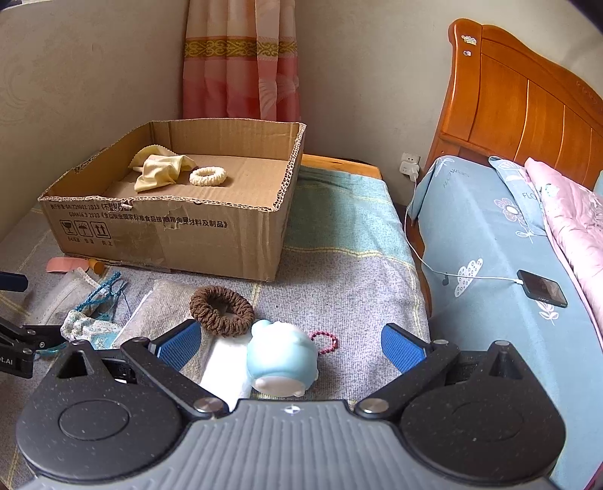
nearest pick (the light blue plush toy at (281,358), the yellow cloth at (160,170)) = the light blue plush toy
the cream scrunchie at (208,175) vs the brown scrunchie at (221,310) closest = the brown scrunchie
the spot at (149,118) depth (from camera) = 61.9 centimeters
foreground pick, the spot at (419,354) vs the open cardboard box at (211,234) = the spot at (419,354)
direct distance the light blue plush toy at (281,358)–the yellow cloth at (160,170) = 26.9 centimeters
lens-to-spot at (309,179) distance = 38.6 centimeters
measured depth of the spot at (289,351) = 15.6 centimeters
